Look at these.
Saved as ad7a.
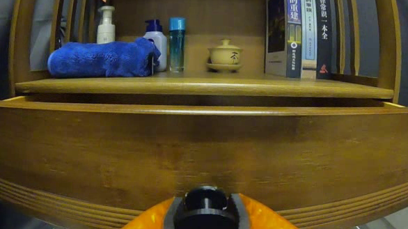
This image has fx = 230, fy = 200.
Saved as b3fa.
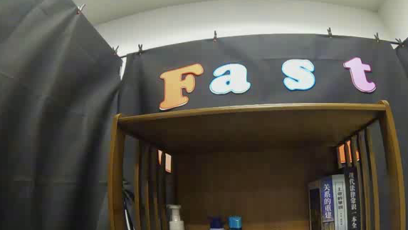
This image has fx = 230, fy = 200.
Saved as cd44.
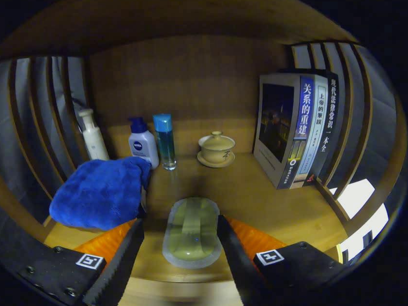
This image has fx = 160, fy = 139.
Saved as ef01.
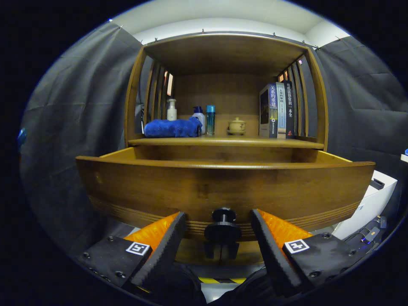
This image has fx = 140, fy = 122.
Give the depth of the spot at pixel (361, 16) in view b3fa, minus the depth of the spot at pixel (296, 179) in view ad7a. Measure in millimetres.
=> 1641 millimeters
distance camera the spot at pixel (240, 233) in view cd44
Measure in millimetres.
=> 110 millimeters
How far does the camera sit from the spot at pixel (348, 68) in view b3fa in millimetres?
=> 1290 millimeters
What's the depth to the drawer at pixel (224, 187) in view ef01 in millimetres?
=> 144 millimeters
